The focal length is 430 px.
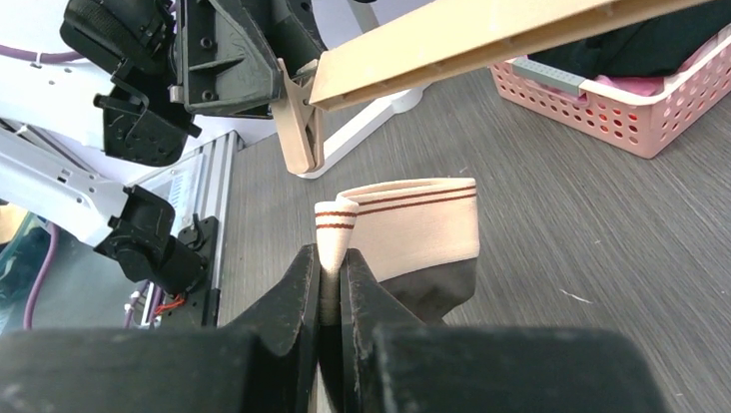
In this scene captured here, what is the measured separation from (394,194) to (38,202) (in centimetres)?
42.0

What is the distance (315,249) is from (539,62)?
1.343 feet

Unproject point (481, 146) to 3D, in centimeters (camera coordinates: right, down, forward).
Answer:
(13.4, -7.0, 51.0)

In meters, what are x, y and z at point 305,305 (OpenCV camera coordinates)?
(-0.013, 0.021, 0.089)

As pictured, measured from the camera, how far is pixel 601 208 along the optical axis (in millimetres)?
404

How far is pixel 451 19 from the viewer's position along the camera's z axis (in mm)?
137

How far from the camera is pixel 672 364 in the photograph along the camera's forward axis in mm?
313

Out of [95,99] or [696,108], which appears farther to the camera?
[696,108]

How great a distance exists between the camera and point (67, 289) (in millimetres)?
695

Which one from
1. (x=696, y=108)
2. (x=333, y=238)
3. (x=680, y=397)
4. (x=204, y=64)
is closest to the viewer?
(x=333, y=238)

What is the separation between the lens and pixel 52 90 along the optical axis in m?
0.339

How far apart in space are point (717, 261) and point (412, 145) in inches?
12.77

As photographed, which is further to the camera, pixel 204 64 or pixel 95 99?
pixel 95 99

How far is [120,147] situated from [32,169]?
0.125 meters

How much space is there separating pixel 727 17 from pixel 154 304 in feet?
2.196

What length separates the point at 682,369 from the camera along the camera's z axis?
310 mm

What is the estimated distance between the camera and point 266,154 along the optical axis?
694mm

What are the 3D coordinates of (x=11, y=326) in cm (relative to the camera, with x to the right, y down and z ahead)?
(-60.4, 20.6, 69.3)

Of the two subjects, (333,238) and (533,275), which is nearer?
(333,238)

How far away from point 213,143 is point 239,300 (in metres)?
0.375

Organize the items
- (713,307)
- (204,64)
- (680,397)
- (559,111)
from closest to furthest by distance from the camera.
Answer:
1. (204,64)
2. (680,397)
3. (713,307)
4. (559,111)

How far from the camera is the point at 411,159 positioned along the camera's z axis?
0.545 m

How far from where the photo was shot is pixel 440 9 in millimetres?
141
